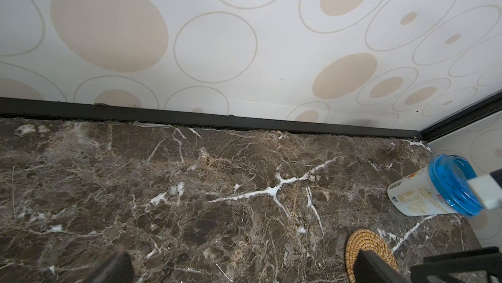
The blue lid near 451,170: which way does the rattan coaster near 364,239 have to move to get there, right or left?
right

The rattan coaster near 364,239 remains still. In the picture, must the blue lid travel down or up to get to it?
down

